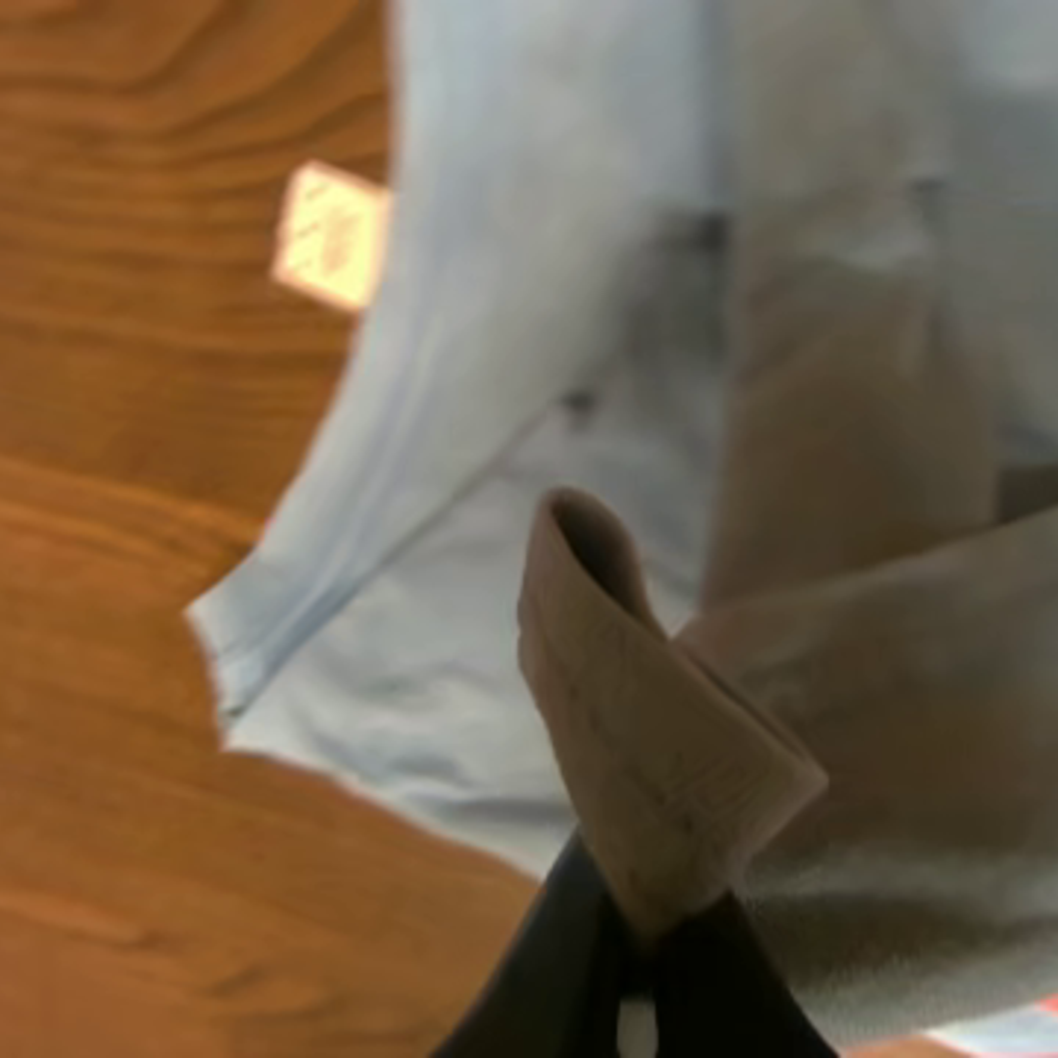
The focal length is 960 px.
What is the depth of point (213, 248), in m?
0.22
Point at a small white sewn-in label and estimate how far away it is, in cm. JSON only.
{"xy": [330, 239], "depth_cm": 21.2}
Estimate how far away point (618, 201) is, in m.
0.19
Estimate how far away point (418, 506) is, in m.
0.23
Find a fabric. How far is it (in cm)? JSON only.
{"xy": [1030, 327], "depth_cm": 17.8}
